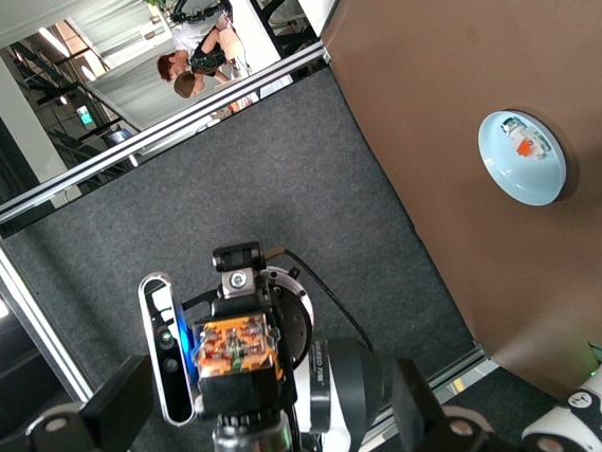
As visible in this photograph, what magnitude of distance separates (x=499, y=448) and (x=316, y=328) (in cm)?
134.7

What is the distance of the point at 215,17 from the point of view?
2.488 meters

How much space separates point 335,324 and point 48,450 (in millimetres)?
1369

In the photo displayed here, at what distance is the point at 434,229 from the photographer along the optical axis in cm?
125.8

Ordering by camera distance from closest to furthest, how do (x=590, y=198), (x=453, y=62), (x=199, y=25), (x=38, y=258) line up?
(x=590, y=198), (x=453, y=62), (x=38, y=258), (x=199, y=25)

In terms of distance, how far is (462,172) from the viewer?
936 millimetres

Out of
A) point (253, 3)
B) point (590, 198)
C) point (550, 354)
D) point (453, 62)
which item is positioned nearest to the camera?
point (590, 198)

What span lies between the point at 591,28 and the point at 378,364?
482mm

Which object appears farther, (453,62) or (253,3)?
(253,3)

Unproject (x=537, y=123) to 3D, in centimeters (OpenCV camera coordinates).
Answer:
(37.8, -16.4, 64.3)

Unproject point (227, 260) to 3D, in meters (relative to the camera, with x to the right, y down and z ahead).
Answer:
(-0.057, 0.027, 0.319)

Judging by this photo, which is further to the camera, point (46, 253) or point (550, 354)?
point (46, 253)

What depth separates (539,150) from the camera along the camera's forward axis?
657mm

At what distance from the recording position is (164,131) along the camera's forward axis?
1228 mm

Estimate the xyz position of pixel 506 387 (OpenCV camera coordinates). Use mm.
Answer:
(662, 522, 1316)

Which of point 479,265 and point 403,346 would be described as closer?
point 479,265

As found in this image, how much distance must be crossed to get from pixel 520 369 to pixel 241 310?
1.191 meters

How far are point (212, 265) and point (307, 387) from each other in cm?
102.9

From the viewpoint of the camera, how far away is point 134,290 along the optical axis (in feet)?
4.499

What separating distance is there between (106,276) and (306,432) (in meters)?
1.137

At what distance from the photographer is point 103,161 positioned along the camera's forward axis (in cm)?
121.6

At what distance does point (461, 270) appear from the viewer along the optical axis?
122.3cm

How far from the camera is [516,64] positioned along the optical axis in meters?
0.628
